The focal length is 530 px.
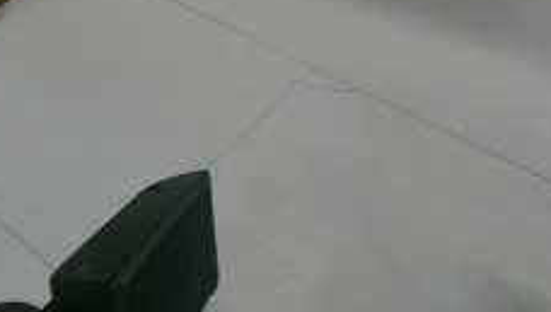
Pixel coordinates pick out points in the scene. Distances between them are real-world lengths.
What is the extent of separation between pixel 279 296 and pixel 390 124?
0.195 ft

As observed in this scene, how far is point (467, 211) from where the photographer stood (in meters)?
0.130

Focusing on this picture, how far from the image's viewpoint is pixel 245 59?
0.584 feet

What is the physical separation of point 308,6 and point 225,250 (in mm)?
97

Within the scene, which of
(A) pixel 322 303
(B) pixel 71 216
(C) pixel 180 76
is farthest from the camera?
(C) pixel 180 76

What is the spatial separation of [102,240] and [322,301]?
0.209 feet

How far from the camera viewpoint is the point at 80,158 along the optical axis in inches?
6.46

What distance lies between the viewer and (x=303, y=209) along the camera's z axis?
5.50 inches

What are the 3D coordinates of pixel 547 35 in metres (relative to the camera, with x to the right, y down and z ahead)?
(0.089, -0.040, 0.163)

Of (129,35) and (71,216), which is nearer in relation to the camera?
(71,216)

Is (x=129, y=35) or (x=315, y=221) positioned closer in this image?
(x=315, y=221)

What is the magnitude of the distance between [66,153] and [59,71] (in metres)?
0.037

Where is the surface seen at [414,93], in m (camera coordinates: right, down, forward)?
(0.043, -0.019, 0.157)

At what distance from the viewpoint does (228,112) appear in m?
0.165

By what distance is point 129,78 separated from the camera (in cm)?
18.2

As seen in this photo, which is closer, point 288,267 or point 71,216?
point 288,267

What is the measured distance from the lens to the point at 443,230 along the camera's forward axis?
12.8 cm

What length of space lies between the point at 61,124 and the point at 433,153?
0.372 ft

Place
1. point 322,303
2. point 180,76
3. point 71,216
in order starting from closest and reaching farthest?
point 322,303 < point 71,216 < point 180,76

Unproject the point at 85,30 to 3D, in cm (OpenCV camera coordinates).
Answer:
(-6.6, -4.4, 20.0)

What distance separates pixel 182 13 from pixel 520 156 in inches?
5.01

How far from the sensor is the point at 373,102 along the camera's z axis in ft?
0.517

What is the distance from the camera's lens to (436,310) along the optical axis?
0.383 feet
